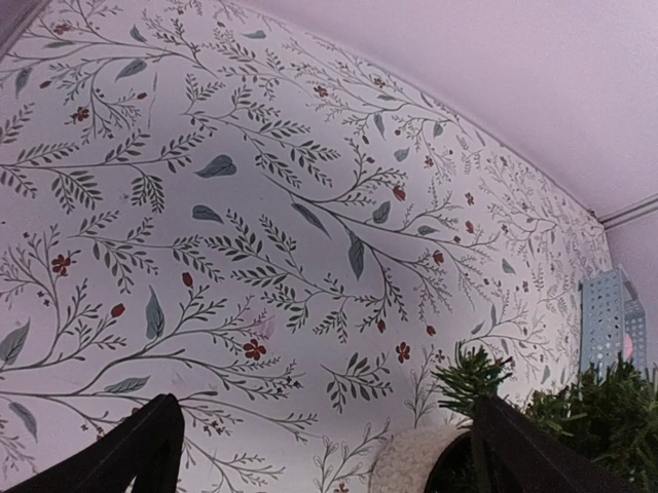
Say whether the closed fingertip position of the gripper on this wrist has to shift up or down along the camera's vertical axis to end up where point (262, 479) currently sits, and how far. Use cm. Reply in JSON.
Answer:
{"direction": "down", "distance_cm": 10.6}

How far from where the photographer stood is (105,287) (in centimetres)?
18.7

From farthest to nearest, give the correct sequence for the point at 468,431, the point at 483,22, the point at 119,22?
the point at 483,22
the point at 119,22
the point at 468,431

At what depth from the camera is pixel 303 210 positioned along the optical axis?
276 millimetres

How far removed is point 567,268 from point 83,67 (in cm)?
69.1

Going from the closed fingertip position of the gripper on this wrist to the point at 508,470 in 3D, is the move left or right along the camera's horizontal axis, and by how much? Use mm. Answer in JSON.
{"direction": "right", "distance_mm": 49}

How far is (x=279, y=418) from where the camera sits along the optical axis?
0.705ft

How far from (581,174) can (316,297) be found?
0.644 metres

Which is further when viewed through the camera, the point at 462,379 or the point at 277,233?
the point at 277,233

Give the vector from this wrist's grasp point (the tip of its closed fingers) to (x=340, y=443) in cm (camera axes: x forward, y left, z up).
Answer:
(13.6, -1.1, -9.6)

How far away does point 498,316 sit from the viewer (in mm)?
359

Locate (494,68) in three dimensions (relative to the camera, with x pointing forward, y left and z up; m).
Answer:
(0.394, -0.225, 0.233)

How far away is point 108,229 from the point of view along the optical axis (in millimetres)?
198

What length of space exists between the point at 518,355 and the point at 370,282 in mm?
230

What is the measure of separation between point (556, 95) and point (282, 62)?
0.399 m

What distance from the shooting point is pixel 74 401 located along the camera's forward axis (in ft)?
0.512

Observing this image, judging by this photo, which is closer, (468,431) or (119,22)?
(468,431)

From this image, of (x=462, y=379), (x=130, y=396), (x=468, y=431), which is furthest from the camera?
(x=468, y=431)

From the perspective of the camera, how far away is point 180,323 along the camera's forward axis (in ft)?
0.672

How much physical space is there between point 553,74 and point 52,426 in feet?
2.076

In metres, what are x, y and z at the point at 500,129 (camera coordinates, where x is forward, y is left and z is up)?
(0.502, -0.283, 0.182)

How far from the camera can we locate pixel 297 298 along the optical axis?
0.819ft

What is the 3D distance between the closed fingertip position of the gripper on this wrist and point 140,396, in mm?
146

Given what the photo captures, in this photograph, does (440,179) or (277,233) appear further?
(440,179)

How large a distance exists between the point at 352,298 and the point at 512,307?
0.233m

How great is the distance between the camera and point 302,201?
0.910 ft

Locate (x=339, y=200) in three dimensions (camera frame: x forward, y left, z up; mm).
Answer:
(296, -12, 35)
